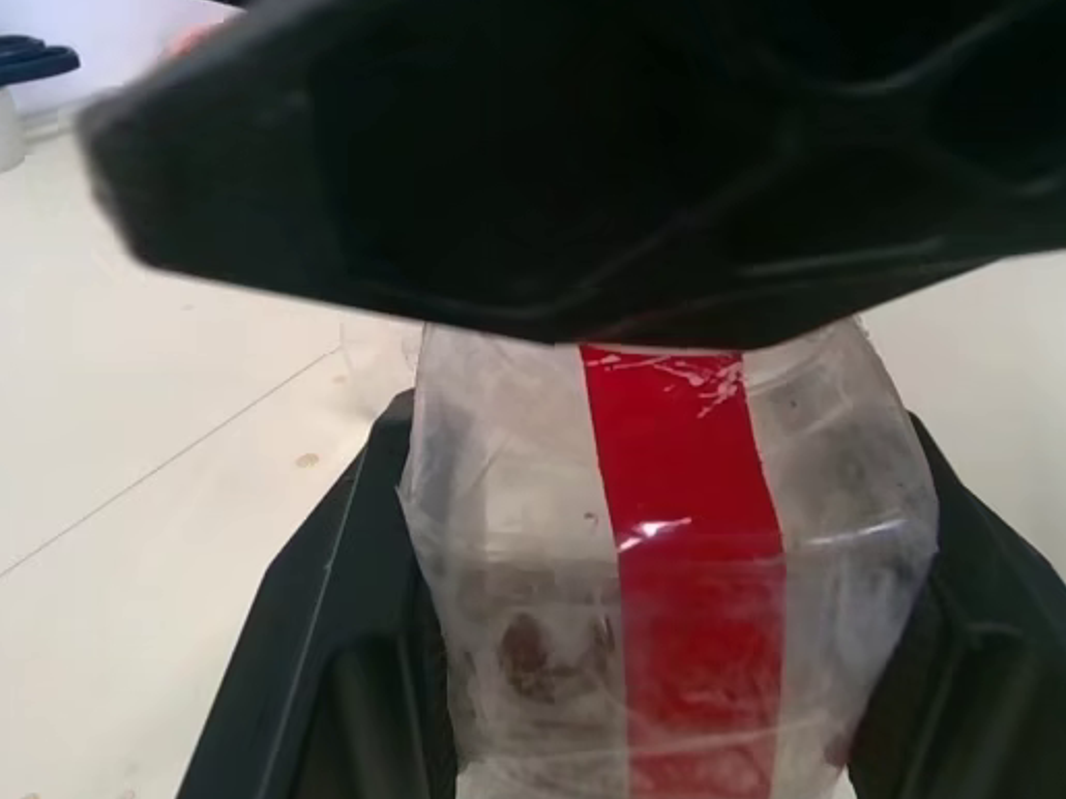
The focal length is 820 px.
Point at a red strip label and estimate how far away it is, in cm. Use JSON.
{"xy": [694, 522], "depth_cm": 5.7}
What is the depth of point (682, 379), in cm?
6.3
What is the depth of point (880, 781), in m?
0.06
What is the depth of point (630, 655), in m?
0.06
